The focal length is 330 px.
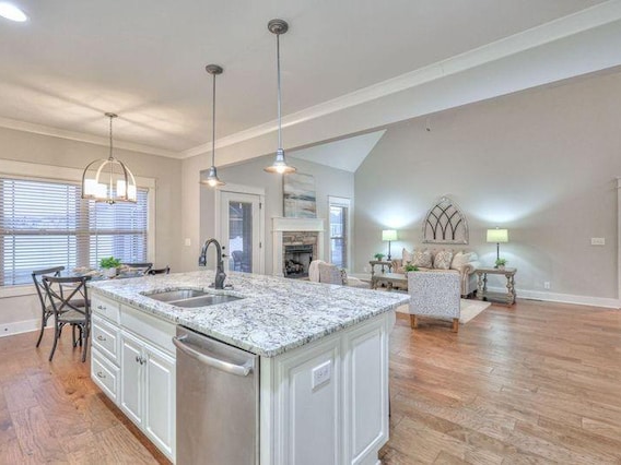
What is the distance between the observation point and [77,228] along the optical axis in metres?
4.63

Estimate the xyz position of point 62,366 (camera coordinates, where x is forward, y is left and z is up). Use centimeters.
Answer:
(323, 240, -130)

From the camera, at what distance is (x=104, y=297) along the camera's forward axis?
250 cm

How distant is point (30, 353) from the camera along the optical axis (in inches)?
140

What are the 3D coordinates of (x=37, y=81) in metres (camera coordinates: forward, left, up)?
(3.01, 2.46, 1.37)

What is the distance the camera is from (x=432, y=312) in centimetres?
435

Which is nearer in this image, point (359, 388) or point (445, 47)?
point (359, 388)

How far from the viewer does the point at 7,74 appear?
9.50 ft

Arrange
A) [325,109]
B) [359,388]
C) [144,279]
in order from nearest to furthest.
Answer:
[359,388]
[144,279]
[325,109]

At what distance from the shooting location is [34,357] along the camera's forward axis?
344cm

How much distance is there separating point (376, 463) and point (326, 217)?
252 inches

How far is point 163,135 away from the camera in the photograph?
4.69m

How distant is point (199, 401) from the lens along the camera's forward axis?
1509mm

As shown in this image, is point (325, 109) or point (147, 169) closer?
point (325, 109)

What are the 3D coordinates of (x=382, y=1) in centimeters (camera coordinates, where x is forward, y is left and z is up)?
(197, -43, 138)

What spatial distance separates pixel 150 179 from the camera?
5.31 metres

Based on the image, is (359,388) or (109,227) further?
(109,227)

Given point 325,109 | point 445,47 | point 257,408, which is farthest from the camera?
point 325,109

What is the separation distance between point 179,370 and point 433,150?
7194mm

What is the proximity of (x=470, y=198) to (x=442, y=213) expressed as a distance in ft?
2.21

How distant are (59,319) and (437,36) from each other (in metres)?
4.34

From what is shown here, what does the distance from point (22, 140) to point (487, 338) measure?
20.6 feet

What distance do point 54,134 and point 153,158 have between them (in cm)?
130
